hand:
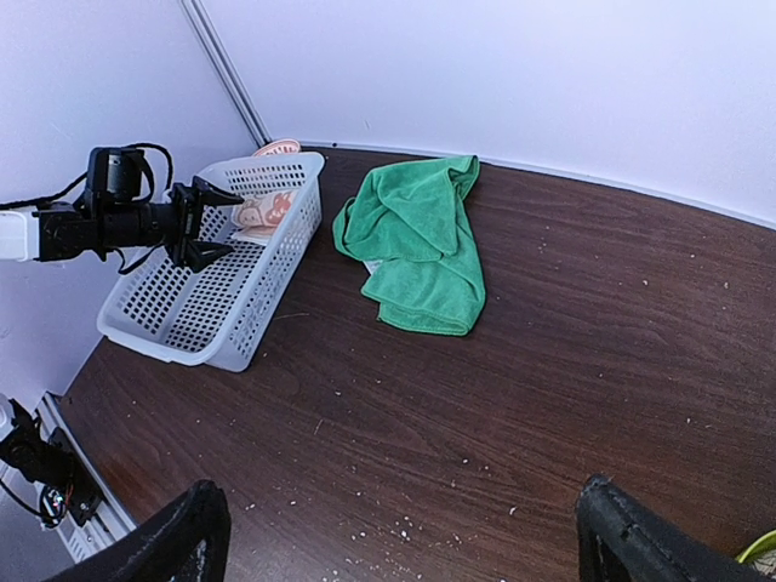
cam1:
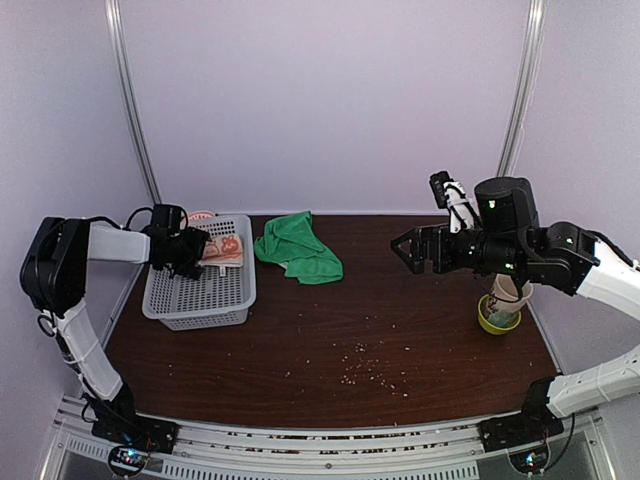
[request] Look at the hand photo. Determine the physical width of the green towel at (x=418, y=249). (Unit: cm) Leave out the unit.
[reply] 18.3
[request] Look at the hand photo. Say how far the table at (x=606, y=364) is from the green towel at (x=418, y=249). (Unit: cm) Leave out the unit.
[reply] 26.2
